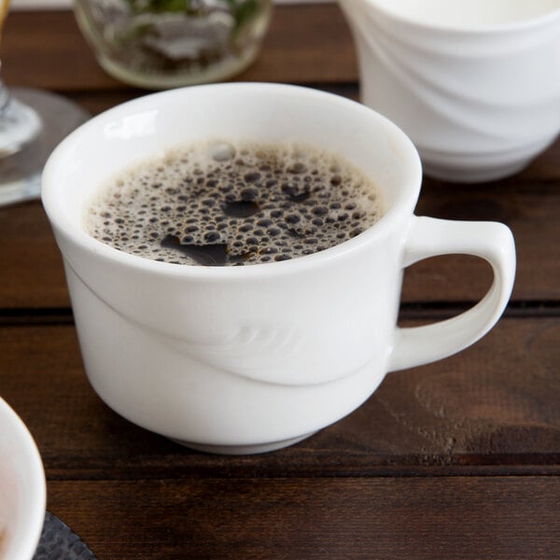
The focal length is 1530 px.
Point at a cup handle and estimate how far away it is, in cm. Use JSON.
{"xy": [471, 318], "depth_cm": 37.1}
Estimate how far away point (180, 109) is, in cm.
40.3
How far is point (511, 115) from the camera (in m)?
0.46
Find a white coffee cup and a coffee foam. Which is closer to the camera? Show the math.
White coffee cup: at (256, 311), depth ≈ 33.6 cm
Coffee foam: at (233, 203), depth ≈ 39.7 cm
Depths: 33.6 < 39.7
Closer to the camera: white coffee cup
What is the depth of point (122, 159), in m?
0.40
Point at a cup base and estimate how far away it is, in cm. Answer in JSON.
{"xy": [243, 448], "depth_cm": 37.4}
